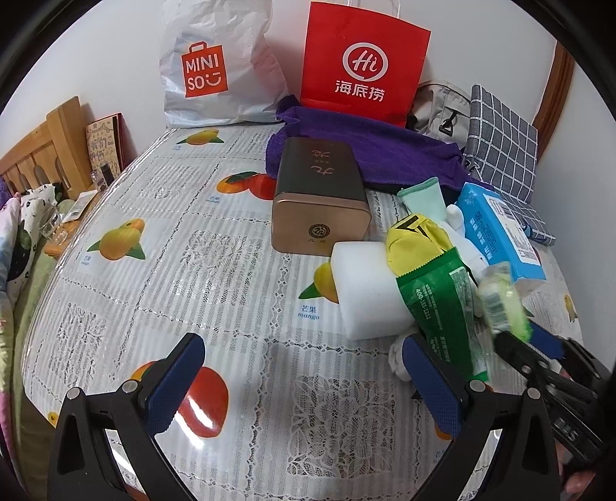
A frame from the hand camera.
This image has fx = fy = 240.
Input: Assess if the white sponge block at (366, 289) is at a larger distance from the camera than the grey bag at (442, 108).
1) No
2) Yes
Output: 1
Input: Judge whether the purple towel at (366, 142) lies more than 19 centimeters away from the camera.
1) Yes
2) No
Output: 1
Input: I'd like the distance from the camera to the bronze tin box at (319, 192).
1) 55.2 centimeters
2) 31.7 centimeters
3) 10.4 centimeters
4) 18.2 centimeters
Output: 4
